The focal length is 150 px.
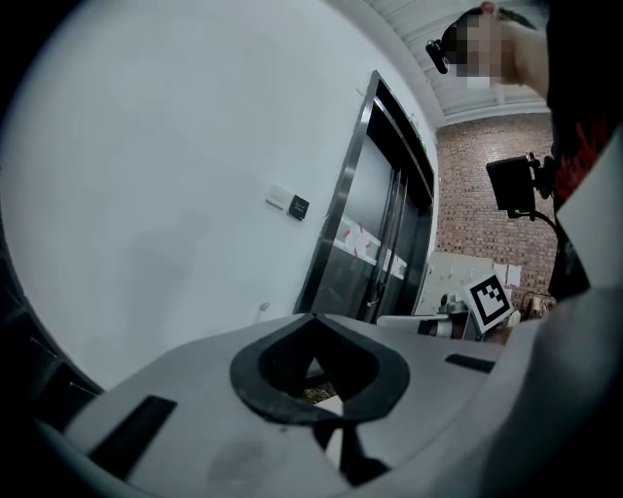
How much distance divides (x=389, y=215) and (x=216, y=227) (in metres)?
1.499

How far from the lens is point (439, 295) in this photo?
5.624ft

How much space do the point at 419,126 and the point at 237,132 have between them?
9.767 feet

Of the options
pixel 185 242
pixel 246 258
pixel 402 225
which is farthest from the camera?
pixel 402 225

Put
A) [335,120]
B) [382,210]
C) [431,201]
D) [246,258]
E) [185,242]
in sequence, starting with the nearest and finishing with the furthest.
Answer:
[185,242], [246,258], [335,120], [382,210], [431,201]

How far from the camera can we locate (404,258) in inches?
72.04

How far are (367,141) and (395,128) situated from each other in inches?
13.46

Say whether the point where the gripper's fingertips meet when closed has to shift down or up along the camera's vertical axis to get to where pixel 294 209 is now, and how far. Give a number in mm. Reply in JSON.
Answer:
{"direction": "up", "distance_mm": 216}

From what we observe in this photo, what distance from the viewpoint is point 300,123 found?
587 mm

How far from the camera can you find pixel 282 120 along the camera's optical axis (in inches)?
21.13

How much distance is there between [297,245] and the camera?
65.6cm

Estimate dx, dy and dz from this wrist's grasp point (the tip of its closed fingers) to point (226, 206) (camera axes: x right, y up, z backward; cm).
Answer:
(-31.6, 19.8, -36.1)

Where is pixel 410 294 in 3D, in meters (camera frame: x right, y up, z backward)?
(1.403, -0.681, -1.836)

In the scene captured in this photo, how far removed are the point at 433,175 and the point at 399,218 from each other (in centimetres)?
147.9

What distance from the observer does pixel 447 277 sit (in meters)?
1.712

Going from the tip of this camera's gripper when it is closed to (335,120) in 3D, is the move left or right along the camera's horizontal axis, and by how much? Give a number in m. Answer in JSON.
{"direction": "right", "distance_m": 0.126}

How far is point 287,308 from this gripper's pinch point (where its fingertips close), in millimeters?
609

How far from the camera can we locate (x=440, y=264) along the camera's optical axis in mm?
1844

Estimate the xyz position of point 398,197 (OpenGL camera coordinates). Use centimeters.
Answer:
(98.6, 56.6, -150.3)

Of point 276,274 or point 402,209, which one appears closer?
point 276,274

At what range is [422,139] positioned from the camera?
184.0 cm

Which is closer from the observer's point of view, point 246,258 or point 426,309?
point 246,258

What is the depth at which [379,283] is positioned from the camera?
1.336 meters

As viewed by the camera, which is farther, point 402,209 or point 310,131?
point 402,209

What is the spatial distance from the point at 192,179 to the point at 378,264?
146.1 cm

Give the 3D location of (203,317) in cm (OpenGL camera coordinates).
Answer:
(-41.0, -26.7, -44.9)

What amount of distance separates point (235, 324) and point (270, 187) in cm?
57.9
